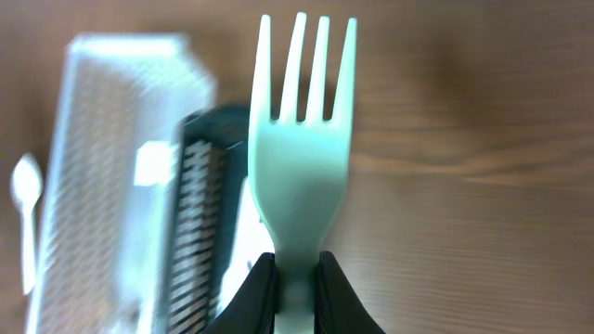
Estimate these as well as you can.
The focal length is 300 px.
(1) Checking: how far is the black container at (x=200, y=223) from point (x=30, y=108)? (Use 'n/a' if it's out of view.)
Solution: Close to 32.7 cm.
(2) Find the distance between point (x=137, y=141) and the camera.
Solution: 36.7 cm.
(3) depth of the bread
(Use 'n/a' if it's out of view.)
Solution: n/a
